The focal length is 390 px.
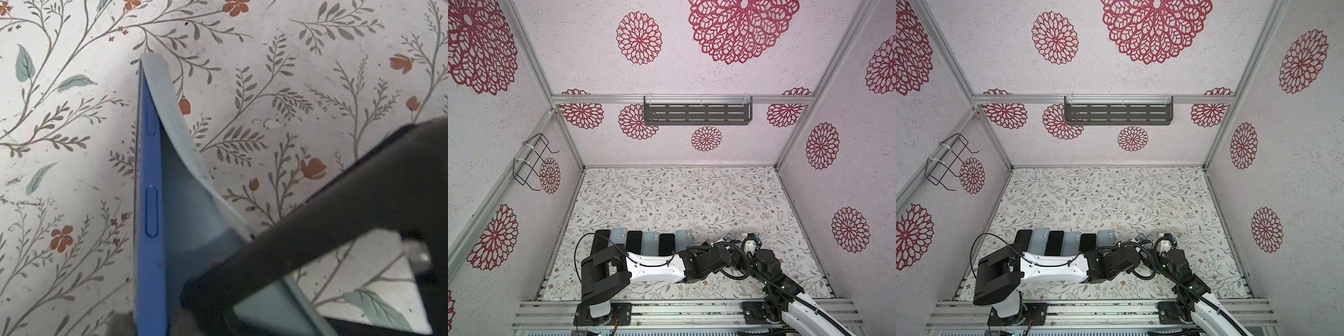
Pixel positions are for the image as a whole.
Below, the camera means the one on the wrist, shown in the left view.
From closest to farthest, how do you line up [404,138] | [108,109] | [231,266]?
1. [404,138]
2. [231,266]
3. [108,109]

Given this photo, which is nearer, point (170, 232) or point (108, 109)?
point (170, 232)

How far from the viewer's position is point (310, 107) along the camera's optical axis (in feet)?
0.771

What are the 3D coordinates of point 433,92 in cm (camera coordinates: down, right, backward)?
(-4.1, 11.2, -23.6)

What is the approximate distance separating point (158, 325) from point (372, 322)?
0.139m

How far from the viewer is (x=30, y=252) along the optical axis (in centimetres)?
21.0

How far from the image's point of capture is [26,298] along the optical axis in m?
0.203

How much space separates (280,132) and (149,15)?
12.2 centimetres

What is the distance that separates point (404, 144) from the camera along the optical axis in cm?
7.8

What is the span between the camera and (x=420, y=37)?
248 mm

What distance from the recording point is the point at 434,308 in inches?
3.25

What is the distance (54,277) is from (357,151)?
0.577 feet

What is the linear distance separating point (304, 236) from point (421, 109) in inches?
6.72

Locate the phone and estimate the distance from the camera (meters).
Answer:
(148, 190), 0.113 meters

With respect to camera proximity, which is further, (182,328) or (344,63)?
(344,63)

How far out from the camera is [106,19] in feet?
0.857

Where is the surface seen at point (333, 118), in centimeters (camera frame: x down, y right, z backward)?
(-2.7, 5.9, -23.3)

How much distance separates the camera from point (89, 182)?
22.2cm
